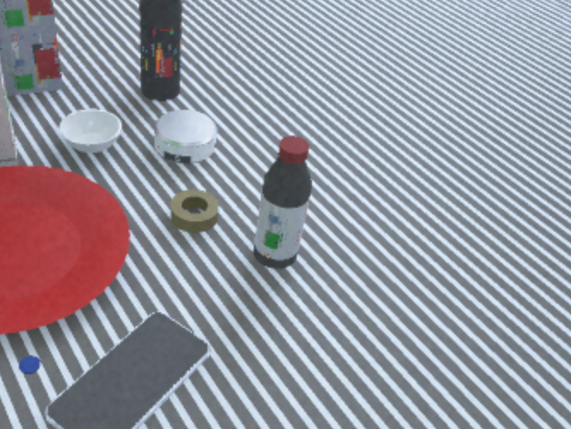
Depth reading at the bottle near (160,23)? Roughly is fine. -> Approximately 88 cm.
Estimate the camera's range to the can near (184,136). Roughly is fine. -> Approximately 85 cm.
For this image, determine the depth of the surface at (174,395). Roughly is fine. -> Approximately 60 cm.
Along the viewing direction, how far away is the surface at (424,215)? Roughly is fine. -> Approximately 85 cm.
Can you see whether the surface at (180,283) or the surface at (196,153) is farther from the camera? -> The surface at (196,153).
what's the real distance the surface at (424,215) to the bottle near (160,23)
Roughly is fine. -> Approximately 44 cm.
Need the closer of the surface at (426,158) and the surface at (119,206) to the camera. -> The surface at (119,206).
